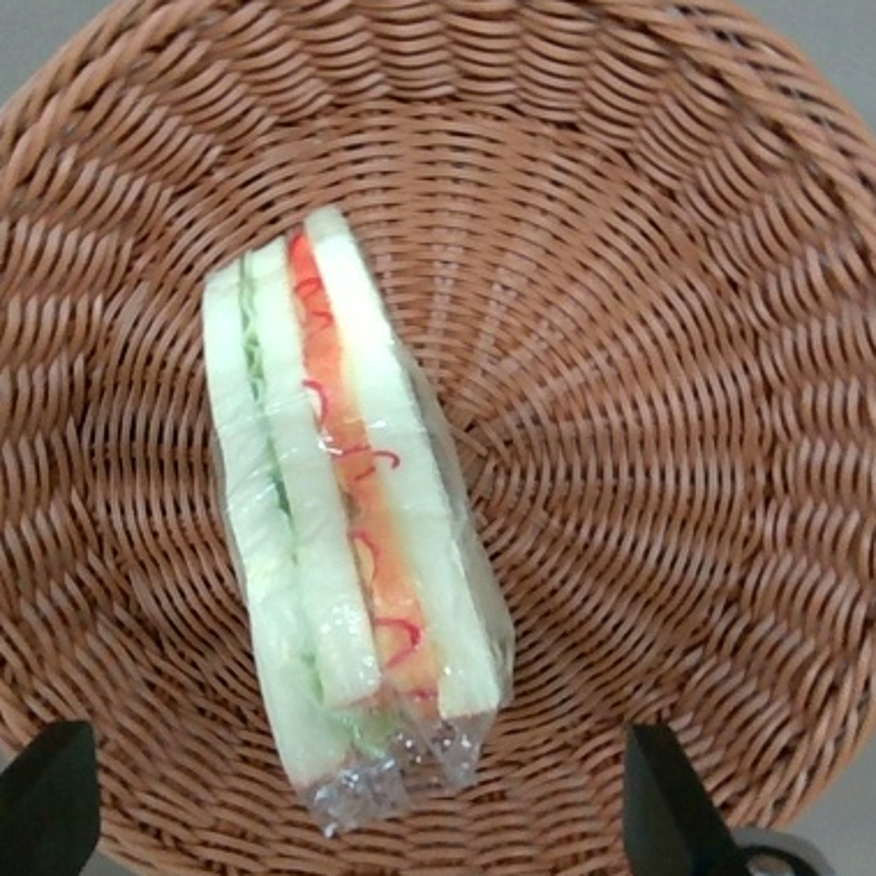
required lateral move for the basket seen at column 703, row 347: Right.
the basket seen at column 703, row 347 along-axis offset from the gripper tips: 4.9 in.
